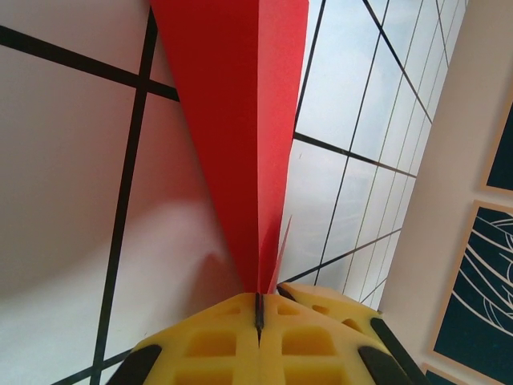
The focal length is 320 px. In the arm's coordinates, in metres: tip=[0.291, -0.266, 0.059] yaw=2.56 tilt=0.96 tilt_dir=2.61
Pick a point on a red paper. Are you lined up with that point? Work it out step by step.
Red paper: pixel (234, 51)
Spot straight below the gripper: (152, 253)
Offset right in the image: about 0.027 m
Offset up in the image: about 0.070 m
Image right, in the arm's axes = (cos(yaw), sin(yaw)) = (cos(2.56), sin(2.56)) = (-0.836, 0.549)
Image up, in the arm's axes = (-sin(yaw), cos(yaw)) = (-0.549, -0.836)
Move = offset right * image right + offset up * image up = 0.027 * (-0.836, 0.549) + 0.070 * (-0.549, -0.836) = (-0.061, -0.044) m
Goal = tip + move = (0.291, -0.266) + (-0.061, -0.044) = (0.230, -0.310) m
Distance to move = sqrt((-0.061)^2 + (-0.044)^2) = 0.075 m
Lined up (within 0.02 m)? 0.075 >= 0.02, so no
